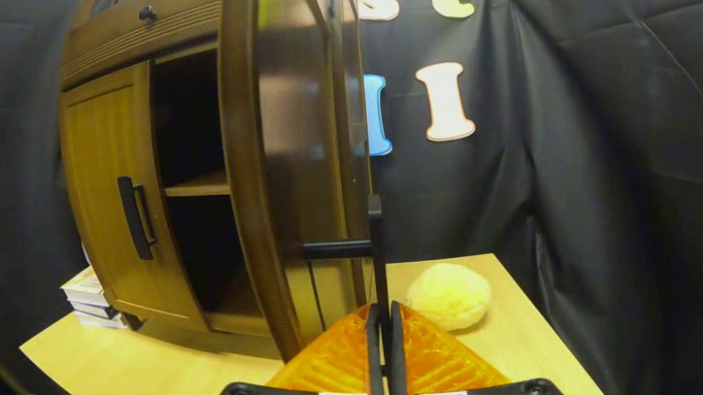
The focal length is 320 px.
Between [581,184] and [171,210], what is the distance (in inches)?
37.68

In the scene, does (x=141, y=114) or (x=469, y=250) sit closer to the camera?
(x=141, y=114)

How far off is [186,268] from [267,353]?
255mm

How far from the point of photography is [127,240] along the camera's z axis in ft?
1.441

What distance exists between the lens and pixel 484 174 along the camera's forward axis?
1.110 metres

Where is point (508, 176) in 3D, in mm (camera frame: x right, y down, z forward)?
(586, -84, 1063)

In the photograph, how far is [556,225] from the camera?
0.803 m

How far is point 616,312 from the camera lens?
54.8 centimetres

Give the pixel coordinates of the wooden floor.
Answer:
(146, 381)

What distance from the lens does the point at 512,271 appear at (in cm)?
106.5

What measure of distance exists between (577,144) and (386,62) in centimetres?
73.6

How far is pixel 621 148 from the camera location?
1.704 ft

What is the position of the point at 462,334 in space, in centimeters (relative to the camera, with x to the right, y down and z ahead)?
(21.6, 32.1, 55.1)

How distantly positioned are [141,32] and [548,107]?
104.4 cm

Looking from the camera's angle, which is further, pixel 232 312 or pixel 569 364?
pixel 232 312

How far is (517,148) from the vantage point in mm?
1009

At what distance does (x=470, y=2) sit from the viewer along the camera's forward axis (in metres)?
0.979

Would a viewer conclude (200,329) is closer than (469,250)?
Yes
